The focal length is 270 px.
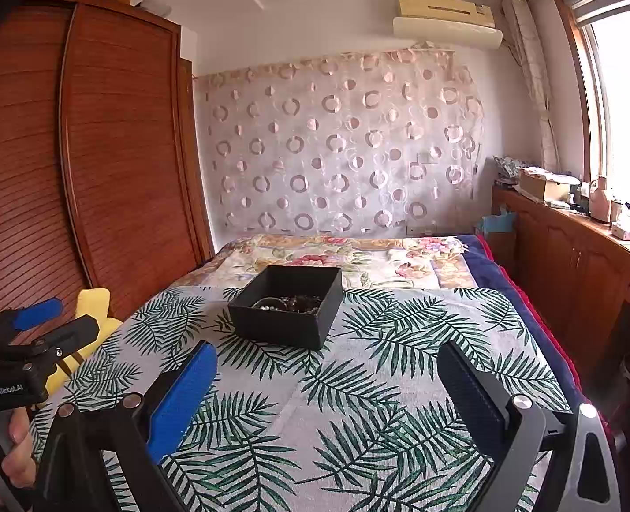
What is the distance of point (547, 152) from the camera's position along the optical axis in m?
1.302

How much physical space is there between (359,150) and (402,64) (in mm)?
816

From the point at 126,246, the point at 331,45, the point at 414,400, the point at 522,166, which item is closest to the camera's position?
the point at 414,400

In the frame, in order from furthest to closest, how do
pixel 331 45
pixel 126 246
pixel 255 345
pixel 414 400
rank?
pixel 331 45
pixel 126 246
pixel 255 345
pixel 414 400

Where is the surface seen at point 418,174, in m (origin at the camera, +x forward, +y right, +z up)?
(1.940, 0.798, 0.643)

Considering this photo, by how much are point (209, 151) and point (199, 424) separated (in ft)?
7.806

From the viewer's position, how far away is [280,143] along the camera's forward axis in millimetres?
2052

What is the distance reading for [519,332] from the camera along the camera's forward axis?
0.924 ft

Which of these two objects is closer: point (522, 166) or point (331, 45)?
point (522, 166)

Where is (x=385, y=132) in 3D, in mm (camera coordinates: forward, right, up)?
(1873, 527, 952)

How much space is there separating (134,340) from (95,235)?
67.8cm

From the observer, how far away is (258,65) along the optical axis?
1825mm

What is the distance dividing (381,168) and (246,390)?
1.999 m

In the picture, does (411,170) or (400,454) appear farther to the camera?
(411,170)

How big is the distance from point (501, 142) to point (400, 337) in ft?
7.202

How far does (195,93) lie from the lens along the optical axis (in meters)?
1.976

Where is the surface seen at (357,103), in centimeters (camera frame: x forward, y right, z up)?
(182.9, 31.3, 116.9)

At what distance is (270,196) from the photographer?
7.342 feet

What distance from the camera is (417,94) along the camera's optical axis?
169.8 centimetres

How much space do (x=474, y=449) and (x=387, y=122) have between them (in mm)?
2097

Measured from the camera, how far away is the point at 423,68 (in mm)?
1601

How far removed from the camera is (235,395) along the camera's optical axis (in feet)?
0.872
